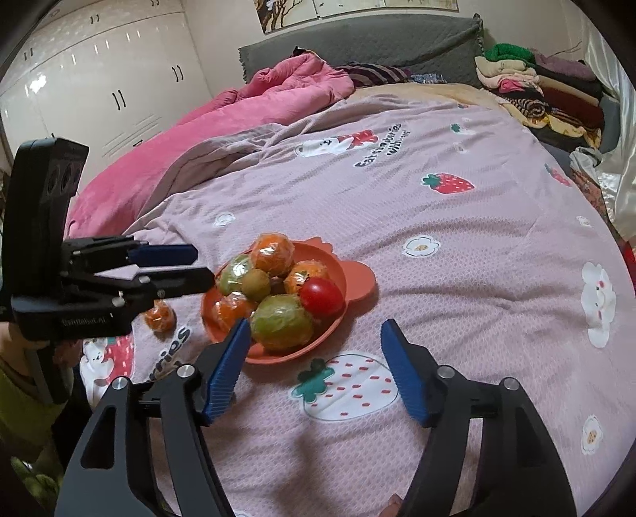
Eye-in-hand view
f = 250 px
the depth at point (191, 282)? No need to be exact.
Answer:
Estimated at 14 centimeters.
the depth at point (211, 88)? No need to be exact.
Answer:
Estimated at 216 centimeters.
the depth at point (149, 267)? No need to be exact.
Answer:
Estimated at 17 centimeters.
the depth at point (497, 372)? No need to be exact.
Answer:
Estimated at 13 centimeters.
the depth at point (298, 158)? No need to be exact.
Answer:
Estimated at 44 centimeters.
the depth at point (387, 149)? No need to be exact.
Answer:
Estimated at 40 centimeters.
